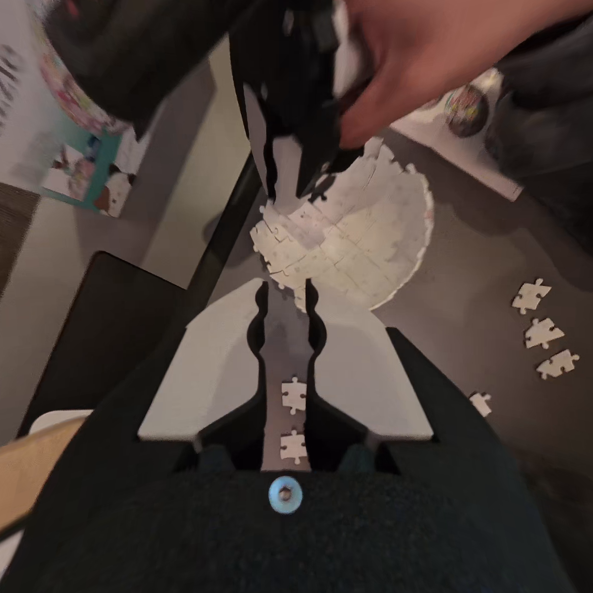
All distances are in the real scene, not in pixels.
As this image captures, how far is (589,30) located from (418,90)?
0.259 ft

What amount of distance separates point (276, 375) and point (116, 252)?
201mm

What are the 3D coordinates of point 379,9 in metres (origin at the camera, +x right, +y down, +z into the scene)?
(0.037, -0.129, 0.128)

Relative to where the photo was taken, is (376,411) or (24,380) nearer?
(376,411)

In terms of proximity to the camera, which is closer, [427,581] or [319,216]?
[427,581]

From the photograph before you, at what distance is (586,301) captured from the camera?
1.000ft

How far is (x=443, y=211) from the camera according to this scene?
0.29 m

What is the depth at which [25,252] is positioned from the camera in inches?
10.35

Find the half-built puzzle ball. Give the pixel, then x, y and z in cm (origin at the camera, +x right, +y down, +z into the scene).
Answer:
(353,243), at (5.1, -4.8, 25.3)

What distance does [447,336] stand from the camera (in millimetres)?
299

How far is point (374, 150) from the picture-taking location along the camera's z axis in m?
0.21

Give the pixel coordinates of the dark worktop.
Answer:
(496, 257)

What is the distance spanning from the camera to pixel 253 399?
0.229ft

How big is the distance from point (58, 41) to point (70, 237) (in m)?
0.23

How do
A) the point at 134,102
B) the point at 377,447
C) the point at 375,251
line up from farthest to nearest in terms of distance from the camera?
the point at 375,251 → the point at 134,102 → the point at 377,447

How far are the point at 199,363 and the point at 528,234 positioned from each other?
1.159ft

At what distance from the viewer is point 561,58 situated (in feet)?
0.49

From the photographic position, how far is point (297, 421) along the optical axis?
0.30 metres

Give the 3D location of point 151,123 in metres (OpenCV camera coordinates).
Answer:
(-0.133, -0.157, 0.252)
